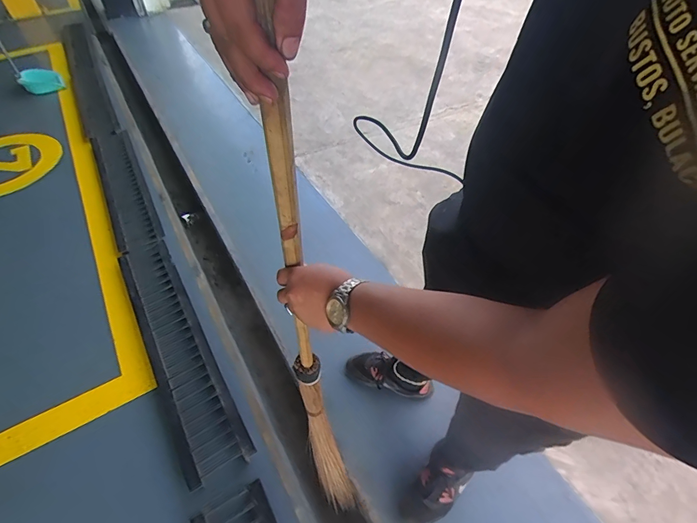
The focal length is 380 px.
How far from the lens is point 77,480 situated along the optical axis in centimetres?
117.8

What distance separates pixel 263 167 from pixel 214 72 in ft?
2.934

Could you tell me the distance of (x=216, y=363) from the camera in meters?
1.278

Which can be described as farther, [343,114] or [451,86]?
[451,86]

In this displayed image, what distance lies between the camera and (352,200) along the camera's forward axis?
1.725 metres

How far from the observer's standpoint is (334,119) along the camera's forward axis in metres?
2.095

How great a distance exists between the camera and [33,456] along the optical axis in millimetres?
1126

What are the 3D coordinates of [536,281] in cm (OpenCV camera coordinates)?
(19.4, 2.1, 39.5)

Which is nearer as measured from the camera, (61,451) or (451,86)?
(61,451)

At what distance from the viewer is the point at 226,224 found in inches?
64.79

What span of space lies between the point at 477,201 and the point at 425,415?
2.816 ft

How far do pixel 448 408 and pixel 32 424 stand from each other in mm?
1237

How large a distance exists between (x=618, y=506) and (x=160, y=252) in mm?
1712

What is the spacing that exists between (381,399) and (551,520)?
1.741 feet

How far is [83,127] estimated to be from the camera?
6.454 feet

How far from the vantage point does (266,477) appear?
3.426 feet

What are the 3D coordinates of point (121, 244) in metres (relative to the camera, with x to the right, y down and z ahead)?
(-0.900, -0.068, 1.529)

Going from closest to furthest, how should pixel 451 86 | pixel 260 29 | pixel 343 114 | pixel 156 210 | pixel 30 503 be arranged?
pixel 260 29 → pixel 30 503 → pixel 156 210 → pixel 343 114 → pixel 451 86

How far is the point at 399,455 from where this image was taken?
1.066 meters

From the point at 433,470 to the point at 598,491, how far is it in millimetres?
451

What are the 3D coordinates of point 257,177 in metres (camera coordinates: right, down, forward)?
(-0.459, -0.424, 1.950)

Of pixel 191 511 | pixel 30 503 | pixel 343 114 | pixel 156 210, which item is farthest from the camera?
pixel 343 114

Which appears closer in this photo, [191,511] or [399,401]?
[191,511]
